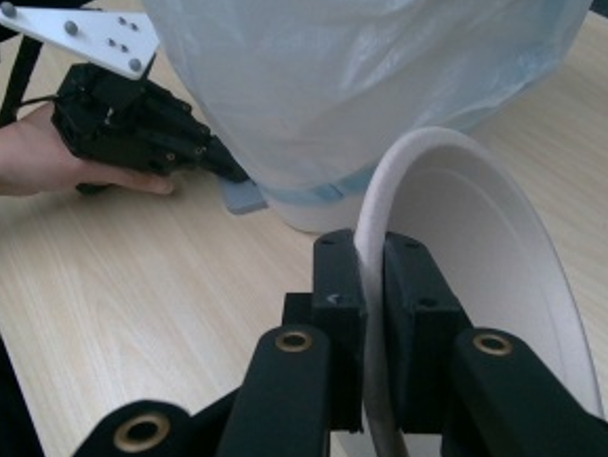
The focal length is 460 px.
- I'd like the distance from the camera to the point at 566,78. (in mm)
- About 404 millimeters.
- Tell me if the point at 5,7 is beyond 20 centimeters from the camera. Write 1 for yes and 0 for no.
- 1
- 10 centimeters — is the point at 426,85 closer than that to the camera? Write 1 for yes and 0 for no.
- 0
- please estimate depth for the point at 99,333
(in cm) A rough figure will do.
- About 32 centimeters.
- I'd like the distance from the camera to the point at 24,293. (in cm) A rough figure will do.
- About 35 centimeters.
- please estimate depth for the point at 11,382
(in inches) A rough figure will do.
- About 15 inches.
